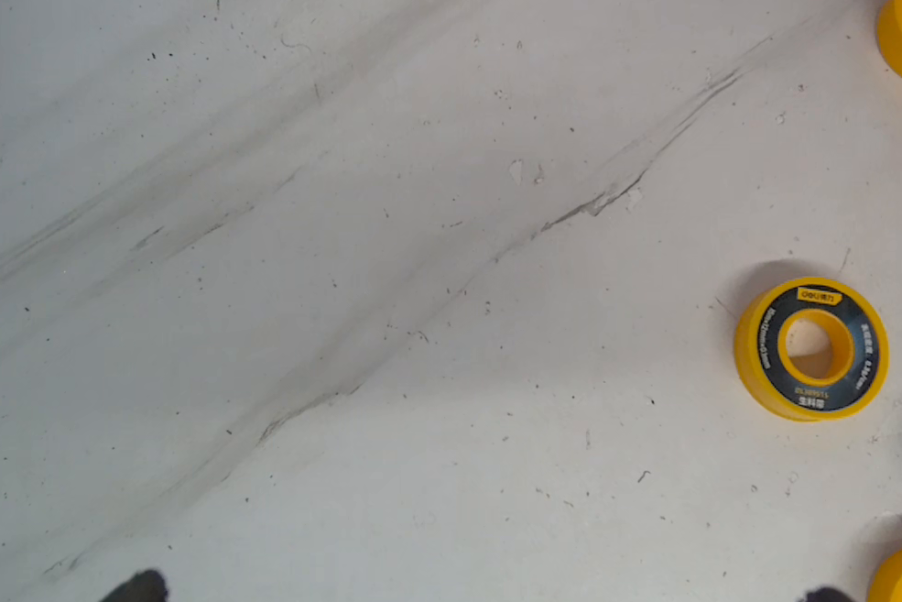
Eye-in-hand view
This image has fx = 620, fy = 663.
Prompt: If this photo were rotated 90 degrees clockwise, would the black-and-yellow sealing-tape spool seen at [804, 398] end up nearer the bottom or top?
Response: bottom

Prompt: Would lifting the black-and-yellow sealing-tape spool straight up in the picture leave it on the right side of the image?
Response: yes

